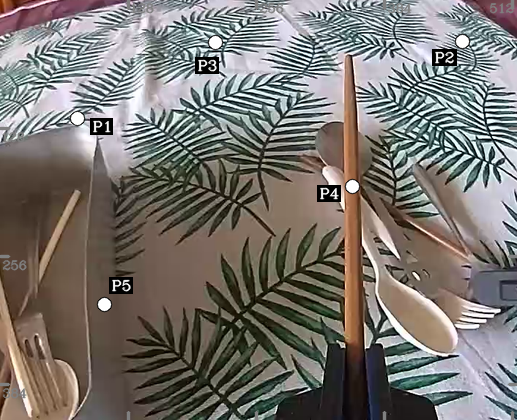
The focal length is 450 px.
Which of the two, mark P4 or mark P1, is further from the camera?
Mark P1

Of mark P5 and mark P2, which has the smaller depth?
Mark P5

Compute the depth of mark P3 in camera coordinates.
Approximately 49.4 cm

